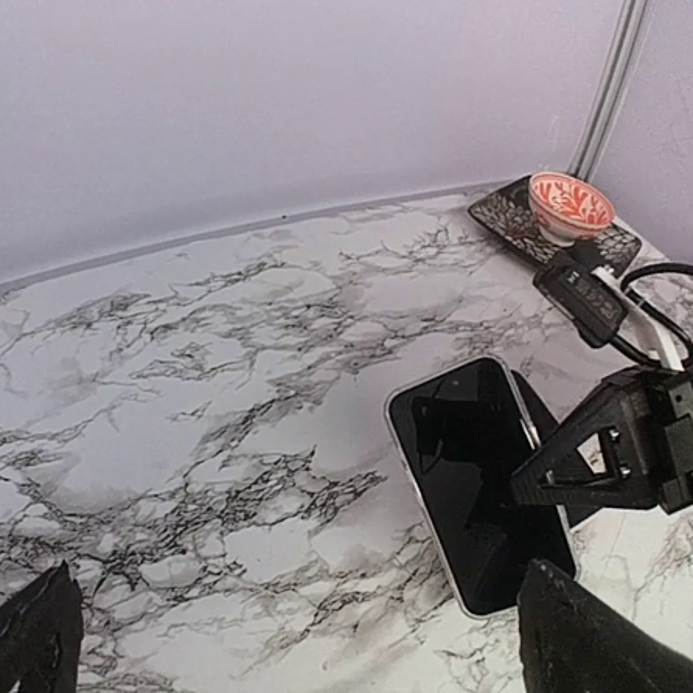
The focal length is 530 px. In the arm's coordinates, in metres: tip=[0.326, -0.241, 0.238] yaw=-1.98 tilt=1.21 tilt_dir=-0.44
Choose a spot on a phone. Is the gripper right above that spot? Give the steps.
Phone: pixel (462, 428)
Spot straight below the gripper: below the picture
Gap right in the picture ~ 0.106 m
Gap up in the picture ~ 0.134 m
Picture right, in the arm's axes = (cos(yaw), sin(yaw)) = (cos(-1.98), sin(-1.98)) = (-0.398, -0.917)
Picture up, in the arm's axes = (-sin(yaw), cos(yaw)) = (0.917, -0.398)
Move = gap right * picture right + gap up * picture up = 0.106 * (-0.398, -0.917) + 0.134 * (0.917, -0.398) = (0.081, -0.151) m
Target = tip + move = (0.326, -0.241) + (0.081, -0.151) = (0.407, -0.392) m
Distance to move = sqrt(0.081**2 + (-0.151)**2) = 0.171 m
Lined up (within 0.02 m)? 0.171 >= 0.02, so no
